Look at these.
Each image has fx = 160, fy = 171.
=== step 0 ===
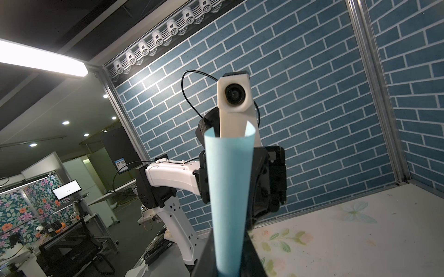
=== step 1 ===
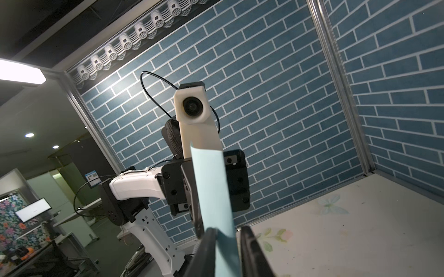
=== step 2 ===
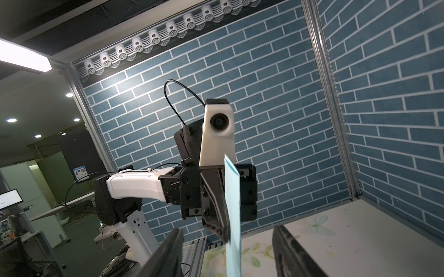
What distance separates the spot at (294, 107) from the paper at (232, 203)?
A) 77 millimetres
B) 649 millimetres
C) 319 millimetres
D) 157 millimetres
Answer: B
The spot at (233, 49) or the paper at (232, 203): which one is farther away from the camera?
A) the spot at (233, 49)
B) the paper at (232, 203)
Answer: A
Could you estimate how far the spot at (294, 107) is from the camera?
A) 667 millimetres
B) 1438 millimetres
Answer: A
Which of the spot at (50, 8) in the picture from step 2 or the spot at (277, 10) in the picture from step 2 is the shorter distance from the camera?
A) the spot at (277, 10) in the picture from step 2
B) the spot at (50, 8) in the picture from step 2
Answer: A
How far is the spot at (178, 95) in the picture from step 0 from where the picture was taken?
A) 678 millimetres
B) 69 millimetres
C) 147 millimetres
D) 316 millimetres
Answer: A
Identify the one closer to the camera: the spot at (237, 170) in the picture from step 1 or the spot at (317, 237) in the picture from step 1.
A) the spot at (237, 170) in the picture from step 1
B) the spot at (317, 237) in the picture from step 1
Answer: A
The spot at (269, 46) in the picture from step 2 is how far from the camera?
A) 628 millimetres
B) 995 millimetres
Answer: A
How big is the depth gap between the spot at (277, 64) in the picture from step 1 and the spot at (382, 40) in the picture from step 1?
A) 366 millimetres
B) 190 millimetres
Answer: B
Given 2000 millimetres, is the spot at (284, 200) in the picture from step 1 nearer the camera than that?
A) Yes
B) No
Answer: A
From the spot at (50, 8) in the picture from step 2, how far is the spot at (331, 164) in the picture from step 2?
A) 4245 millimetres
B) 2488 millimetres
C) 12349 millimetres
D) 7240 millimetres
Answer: B
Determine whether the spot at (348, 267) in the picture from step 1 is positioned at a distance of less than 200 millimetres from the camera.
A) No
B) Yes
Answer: A
